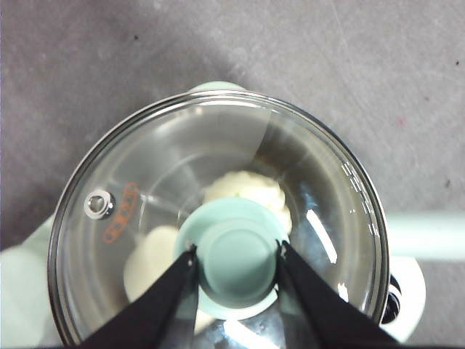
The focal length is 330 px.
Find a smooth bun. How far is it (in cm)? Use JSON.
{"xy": [148, 258], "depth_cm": 18.1}
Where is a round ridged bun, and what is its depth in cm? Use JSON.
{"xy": [251, 190], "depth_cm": 18.9}
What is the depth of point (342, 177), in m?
0.170
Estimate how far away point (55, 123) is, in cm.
30.6
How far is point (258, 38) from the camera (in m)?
0.328
